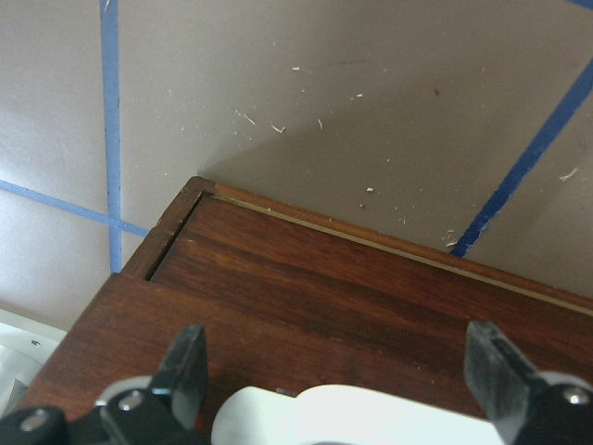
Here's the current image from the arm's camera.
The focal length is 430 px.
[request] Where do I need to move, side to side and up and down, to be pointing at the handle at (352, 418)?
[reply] 0.8 centimetres to the right, 4.4 centimetres down
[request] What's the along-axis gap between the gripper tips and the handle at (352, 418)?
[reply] 0.8 centimetres
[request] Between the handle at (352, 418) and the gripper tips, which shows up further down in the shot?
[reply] the handle at (352, 418)
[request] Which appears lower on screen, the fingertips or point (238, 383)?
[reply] point (238, 383)
